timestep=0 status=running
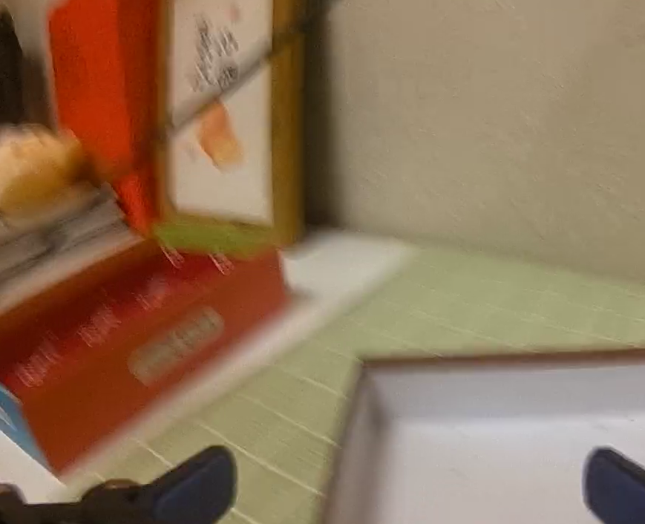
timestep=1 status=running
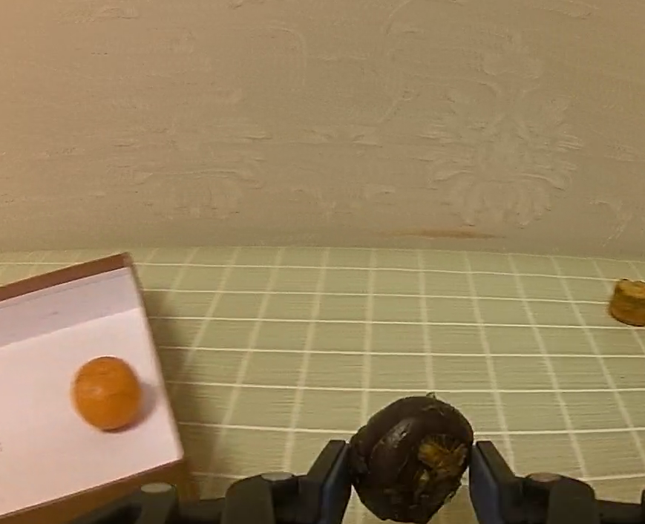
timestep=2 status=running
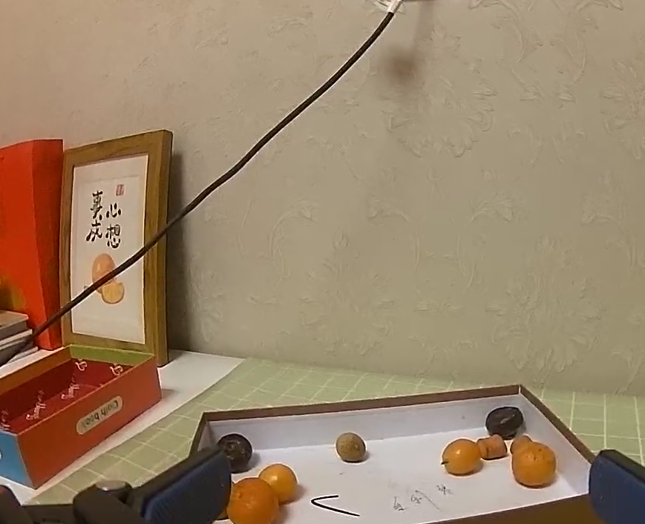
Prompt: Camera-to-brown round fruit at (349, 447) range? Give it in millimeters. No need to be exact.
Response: 486 mm

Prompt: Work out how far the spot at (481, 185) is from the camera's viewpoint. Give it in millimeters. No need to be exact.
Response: 636 mm

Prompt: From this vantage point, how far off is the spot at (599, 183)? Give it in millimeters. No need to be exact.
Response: 574 mm

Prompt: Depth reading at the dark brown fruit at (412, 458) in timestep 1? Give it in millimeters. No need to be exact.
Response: 129 mm

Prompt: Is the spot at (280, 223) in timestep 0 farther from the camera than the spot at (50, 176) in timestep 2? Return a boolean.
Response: False

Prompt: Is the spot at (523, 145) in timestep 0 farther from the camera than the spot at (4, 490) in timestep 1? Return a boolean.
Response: True

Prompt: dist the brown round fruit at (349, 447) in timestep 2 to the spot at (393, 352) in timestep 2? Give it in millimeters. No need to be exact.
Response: 247 mm

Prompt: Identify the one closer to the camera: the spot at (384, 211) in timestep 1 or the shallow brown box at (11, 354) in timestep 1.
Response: The shallow brown box at (11, 354) in timestep 1

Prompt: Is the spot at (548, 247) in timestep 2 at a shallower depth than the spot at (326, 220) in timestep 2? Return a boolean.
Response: True

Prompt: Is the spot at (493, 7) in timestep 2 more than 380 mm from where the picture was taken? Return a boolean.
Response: True

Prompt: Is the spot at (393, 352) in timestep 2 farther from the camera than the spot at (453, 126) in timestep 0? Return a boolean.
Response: True

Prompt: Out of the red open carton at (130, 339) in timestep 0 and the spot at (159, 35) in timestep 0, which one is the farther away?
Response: The spot at (159, 35) in timestep 0

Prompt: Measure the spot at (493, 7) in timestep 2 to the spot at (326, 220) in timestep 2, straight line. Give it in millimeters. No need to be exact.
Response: 346 mm

